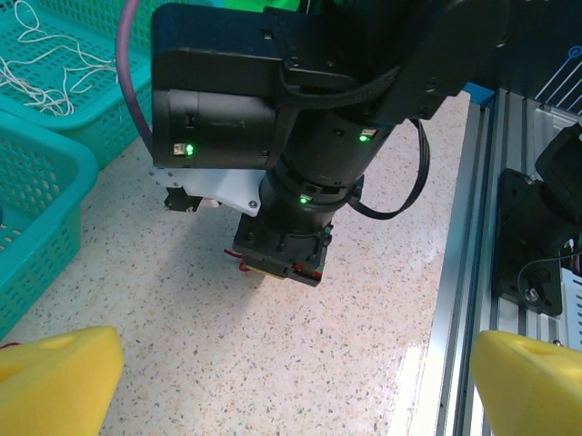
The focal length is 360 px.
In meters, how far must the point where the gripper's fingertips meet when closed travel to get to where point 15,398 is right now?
0.059

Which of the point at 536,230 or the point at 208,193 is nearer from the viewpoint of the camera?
the point at 208,193

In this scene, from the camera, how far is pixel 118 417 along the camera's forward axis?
0.851 feet

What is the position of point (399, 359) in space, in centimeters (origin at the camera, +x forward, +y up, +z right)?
(31.6, -12.7, 9.8)

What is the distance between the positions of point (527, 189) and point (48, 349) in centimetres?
53.0

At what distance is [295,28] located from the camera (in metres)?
0.159

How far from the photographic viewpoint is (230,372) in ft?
0.947

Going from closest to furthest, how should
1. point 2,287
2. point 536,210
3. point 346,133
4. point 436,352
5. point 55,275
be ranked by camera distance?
point 346,133
point 2,287
point 55,275
point 436,352
point 536,210

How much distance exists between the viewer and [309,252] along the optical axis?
24.8cm

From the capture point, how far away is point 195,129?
5.85 inches

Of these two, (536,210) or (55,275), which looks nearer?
(55,275)

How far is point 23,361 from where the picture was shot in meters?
0.071

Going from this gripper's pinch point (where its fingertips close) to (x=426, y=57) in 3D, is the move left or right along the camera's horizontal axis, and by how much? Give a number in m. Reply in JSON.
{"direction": "right", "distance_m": 0.048}

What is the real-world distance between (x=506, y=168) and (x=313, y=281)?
387mm

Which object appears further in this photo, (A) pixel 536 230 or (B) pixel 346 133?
(A) pixel 536 230

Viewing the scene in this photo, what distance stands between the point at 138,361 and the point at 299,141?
223mm

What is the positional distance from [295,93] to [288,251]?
0.405 feet

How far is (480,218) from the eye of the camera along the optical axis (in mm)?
436

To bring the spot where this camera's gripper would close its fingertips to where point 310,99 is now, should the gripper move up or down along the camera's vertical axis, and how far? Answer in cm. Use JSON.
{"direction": "up", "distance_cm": 8.3}

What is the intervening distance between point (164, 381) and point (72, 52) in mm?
452

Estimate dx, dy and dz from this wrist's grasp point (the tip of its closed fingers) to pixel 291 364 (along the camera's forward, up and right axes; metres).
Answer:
(0.207, -0.091, -0.001)

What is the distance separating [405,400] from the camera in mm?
297

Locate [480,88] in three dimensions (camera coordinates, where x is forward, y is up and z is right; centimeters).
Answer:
(61.3, 22.6, 33.1)

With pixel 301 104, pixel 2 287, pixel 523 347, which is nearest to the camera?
pixel 523 347

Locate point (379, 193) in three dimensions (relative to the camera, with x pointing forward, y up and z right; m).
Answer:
(0.425, 0.028, 0.106)

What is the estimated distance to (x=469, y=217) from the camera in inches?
17.00

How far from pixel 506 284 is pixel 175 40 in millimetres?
384
